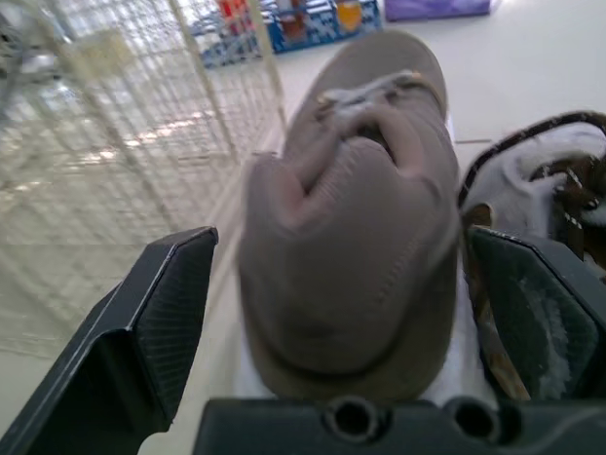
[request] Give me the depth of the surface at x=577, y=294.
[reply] Approximately 6.5 cm
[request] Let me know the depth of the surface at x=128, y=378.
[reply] Approximately 6.2 cm
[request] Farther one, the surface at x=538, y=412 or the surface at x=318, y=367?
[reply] The surface at x=318, y=367
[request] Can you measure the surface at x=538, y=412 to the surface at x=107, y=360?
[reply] Approximately 6.3 cm
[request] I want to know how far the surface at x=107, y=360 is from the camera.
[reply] Approximately 5.9 cm
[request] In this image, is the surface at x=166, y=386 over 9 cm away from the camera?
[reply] No
